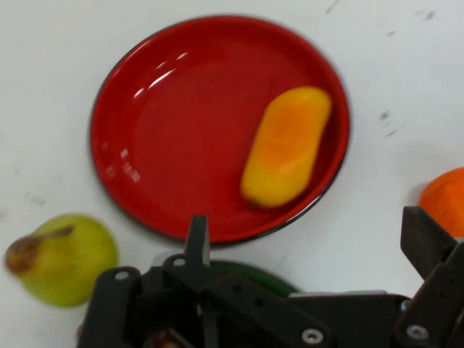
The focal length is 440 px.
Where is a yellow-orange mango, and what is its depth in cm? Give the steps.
Position in the image: (286, 144)
Edge pixels: (266, 207), (306, 86)
Size in pixels = √((306 - 266)² + (207 - 86)²) = 127 px
True size ≈ 11.6 cm
Depth = focal length · true size / size in pixels = 440 · 11.6 / 127 = 40.2 cm
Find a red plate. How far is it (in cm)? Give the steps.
Position in the image: (174, 138)
Edge pixels: (90, 129), (349, 129)
Size in pixels = 349 - 90 = 259 px
True size ≈ 23.4 cm
Depth = focal length · true size / size in pixels = 440 · 23.4 / 259 = 39.8 cm
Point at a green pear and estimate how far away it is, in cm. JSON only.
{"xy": [61, 257], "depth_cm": 34.6}
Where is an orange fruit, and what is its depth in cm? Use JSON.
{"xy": [445, 200], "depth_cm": 34.9}
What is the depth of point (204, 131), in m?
0.435
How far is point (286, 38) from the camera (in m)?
0.429
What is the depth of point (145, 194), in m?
0.413
